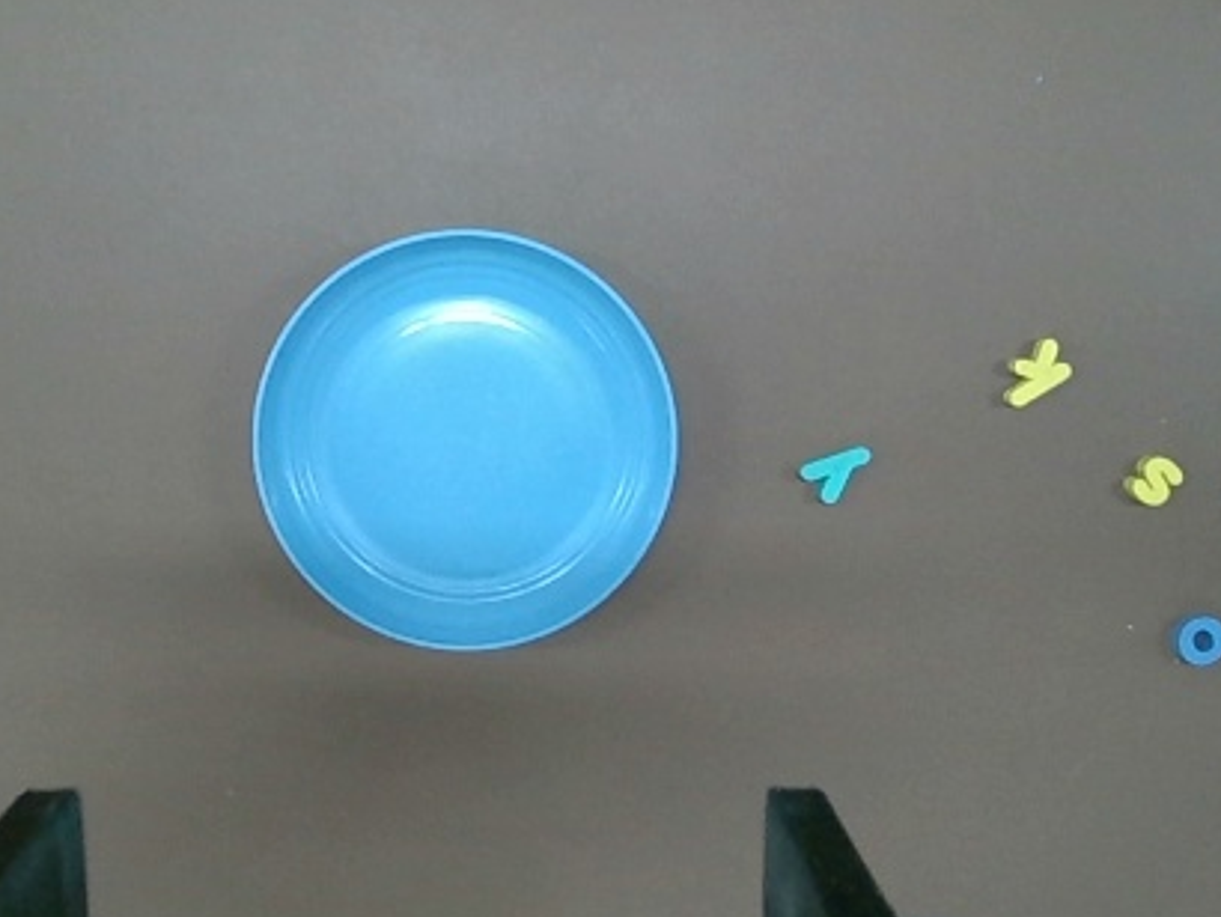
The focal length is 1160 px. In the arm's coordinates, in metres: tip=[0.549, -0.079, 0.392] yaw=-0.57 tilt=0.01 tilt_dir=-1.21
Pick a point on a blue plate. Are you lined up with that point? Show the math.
Blue plate: at (469, 409)
Spot straight below the gripper: (475, 430)
Gap right in the picture: about -0.003 m
Gap up in the picture: about 0.010 m
Picture right, in the arm's axes = (cos(yaw), sin(yaw)) = (cos(-0.57), sin(-0.57)) = (0.842, -0.540)
Picture up, in the arm's axes = (-sin(yaw), cos(yaw)) = (0.540, 0.842)
Move = gap right * picture right + gap up * picture up = -0.003 * (0.842, -0.540) + 0.010 * (0.540, 0.842) = (0.003, 0.010) m
Goal = tip + move = (0.549, -0.079) + (0.003, 0.010) = (0.552, -0.069) m
Distance to move = sqrt(0.003^2 + 0.010^2) = 0.010 m
Lined up (within 0.02 m)? 0.010 < 0.02, so yes
